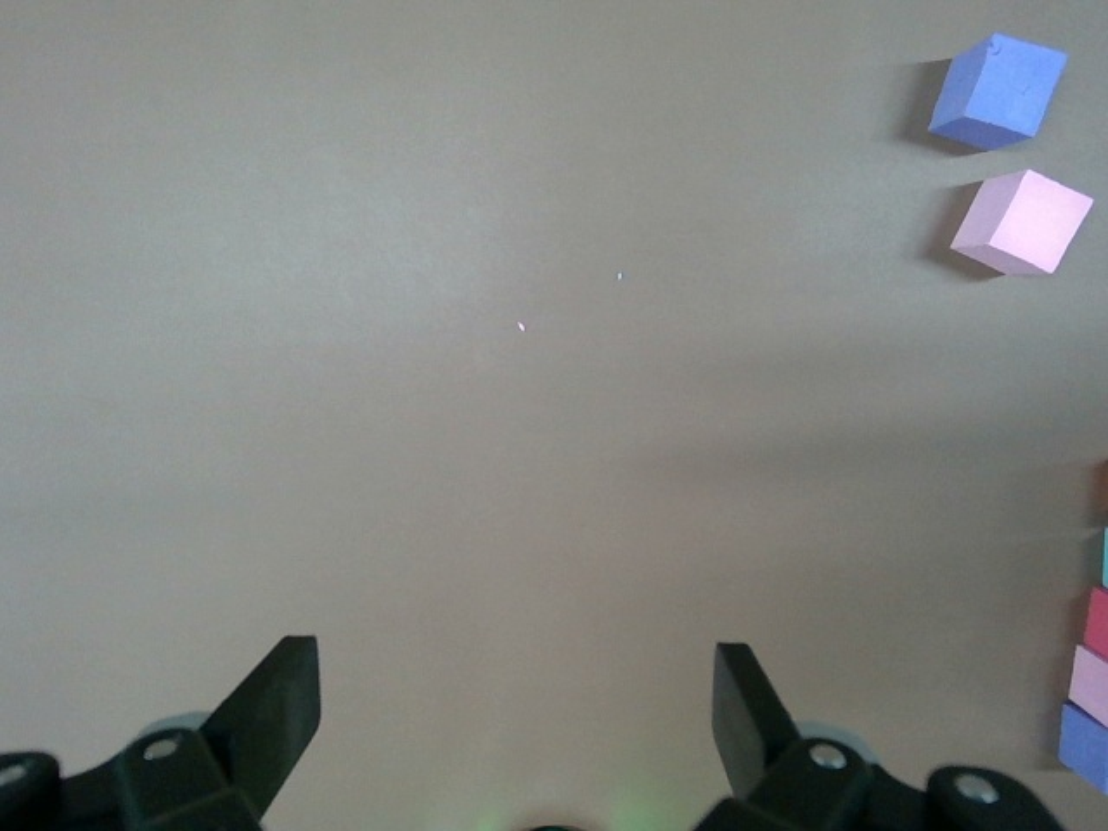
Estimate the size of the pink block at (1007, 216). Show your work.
True size ≈ 8.0 cm
Edges: (975, 200), (1066, 246)
Size in pixels = √((1066 − 975)² + (246 − 200)²) = 102 px
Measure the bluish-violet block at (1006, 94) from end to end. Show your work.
True size ≈ 7.8 cm
Edges: (947, 75), (1046, 108)
Size in pixels = √((1046 − 947)² + (108 − 75)²) = 104 px
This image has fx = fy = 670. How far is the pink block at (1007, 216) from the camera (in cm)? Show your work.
Depth = focal length × true size / size in pixels = 670 × 8.0 / 102 = 52.5 cm
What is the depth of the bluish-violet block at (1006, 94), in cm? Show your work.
Depth = focal length × true size / size in pixels = 670 × 7.8 / 104 = 50.2 cm
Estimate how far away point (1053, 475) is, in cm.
63.4
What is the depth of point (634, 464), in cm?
64.2
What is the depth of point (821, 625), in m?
0.67
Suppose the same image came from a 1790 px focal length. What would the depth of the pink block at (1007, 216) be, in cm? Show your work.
Depth = focal length × true size / size in pixels = 1790 × 8.0 / 102 = 140.4 cm
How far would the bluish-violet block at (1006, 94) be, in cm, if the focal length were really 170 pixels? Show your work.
Depth = focal length × true size / size in pixels = 170 × 7.8 / 104 = 12.8 cm
